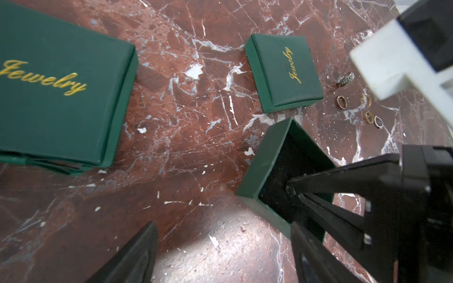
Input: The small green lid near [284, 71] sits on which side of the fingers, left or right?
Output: Right
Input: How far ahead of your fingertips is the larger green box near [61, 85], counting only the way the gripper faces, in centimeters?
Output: 3.9 cm
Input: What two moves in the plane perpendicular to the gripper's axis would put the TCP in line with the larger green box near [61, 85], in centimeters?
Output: Left 10.0 cm, then up 7.2 cm
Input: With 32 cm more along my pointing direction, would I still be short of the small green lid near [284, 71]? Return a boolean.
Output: False
